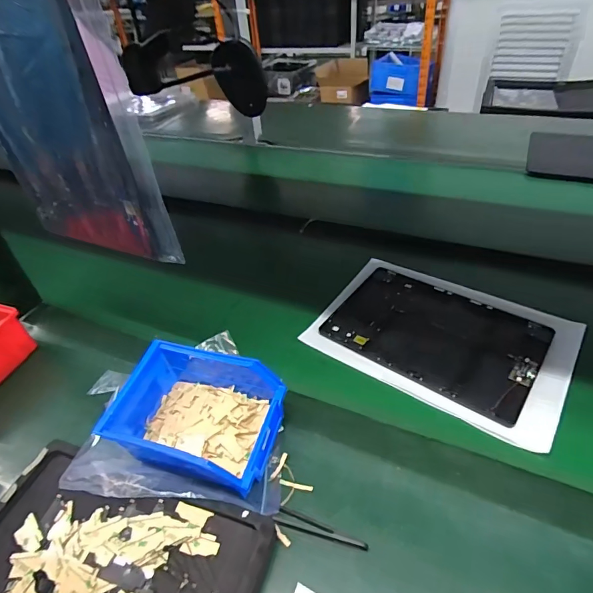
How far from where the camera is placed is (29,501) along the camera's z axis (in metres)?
0.387

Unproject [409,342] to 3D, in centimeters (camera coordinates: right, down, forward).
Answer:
(13.7, 5.7, 49.5)

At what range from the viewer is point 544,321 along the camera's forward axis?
497 mm

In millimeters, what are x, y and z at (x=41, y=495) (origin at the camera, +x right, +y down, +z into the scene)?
(-246, 192, 391)

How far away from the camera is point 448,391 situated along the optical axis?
0.435m

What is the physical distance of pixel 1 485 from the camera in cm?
44.1

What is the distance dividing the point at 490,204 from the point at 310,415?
746 millimetres

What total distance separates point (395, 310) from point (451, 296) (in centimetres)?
8.2

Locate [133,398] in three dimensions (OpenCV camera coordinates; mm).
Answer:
(-160, 100, 397)

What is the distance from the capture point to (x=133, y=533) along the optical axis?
346 mm

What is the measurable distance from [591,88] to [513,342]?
1191 mm

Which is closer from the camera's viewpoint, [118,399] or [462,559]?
[462,559]

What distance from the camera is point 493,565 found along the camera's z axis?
1.017 feet

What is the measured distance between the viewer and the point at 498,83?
4.563ft

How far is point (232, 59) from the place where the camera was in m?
0.950

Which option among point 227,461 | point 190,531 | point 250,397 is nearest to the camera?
point 190,531

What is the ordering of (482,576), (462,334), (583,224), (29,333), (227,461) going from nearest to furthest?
(482,576)
(227,461)
(462,334)
(29,333)
(583,224)

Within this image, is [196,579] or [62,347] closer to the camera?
[196,579]

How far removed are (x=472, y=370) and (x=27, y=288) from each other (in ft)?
2.286

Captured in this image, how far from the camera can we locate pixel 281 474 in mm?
379

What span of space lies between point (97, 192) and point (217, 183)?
76.4 centimetres

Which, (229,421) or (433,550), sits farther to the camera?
(229,421)

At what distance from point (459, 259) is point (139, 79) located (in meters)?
0.970
